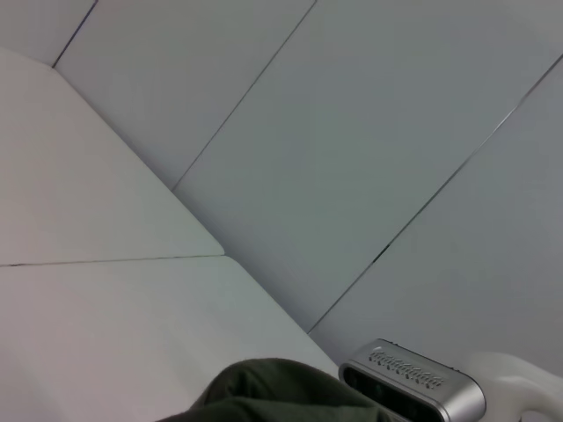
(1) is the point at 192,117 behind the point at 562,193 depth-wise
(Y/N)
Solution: Y
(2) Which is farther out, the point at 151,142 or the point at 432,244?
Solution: The point at 151,142
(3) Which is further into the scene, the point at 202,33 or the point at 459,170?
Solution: The point at 202,33
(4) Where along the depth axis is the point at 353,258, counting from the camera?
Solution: About 37.6 in
